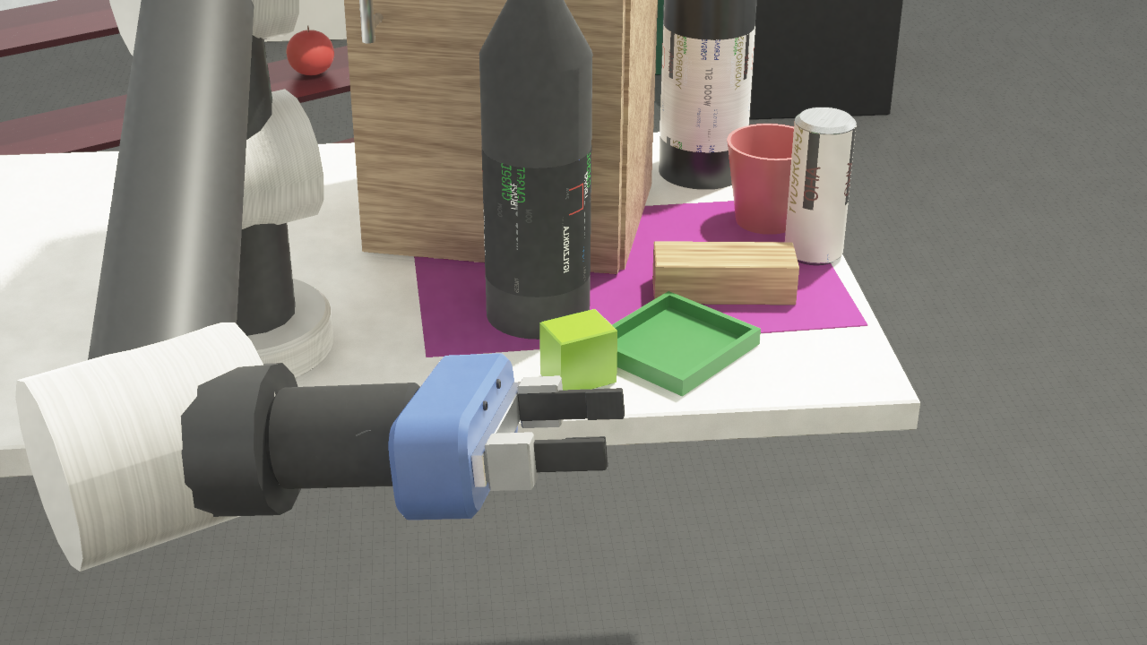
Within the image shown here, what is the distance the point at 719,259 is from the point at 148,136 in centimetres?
54.8

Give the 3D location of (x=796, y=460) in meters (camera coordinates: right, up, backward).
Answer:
(0.318, -0.198, -2.223)

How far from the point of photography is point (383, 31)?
4.274 feet

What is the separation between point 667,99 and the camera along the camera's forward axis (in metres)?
1.517

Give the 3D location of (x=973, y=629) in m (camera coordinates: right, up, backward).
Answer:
(0.493, -0.378, -1.917)

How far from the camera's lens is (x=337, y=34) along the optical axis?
3.687 meters

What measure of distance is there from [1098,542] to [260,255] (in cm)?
132.3

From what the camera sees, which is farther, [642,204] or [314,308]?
[642,204]

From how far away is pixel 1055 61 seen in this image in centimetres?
359.8

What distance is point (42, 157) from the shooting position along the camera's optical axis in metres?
1.600

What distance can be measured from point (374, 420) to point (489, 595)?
4.051ft

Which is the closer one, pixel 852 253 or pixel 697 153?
pixel 697 153

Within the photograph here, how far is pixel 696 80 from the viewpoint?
1.483 m

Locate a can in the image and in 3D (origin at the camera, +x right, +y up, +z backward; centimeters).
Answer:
[820, 184], at (21.5, 12.0, -135.6)

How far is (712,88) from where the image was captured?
1486mm

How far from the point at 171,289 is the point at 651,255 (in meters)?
0.643

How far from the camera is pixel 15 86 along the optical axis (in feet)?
11.282

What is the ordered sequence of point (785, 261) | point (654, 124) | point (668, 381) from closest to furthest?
1. point (668, 381)
2. point (785, 261)
3. point (654, 124)

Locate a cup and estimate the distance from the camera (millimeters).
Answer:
[761,176], 1415 millimeters
